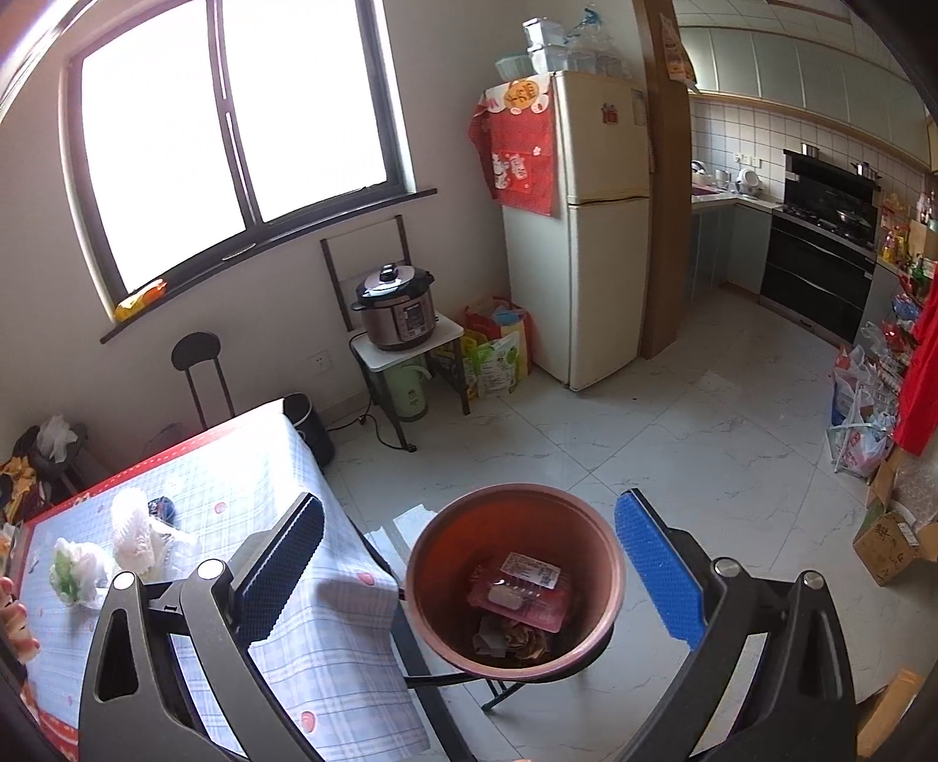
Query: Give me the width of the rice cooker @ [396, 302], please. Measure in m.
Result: 0.292 m.
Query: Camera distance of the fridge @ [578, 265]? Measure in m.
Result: 1.249 m.
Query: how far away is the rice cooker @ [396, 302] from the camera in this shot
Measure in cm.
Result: 118.8 cm.
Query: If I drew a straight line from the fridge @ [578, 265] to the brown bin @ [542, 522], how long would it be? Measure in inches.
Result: 41.5 in.
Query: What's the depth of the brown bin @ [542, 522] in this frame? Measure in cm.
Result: 47.6 cm.
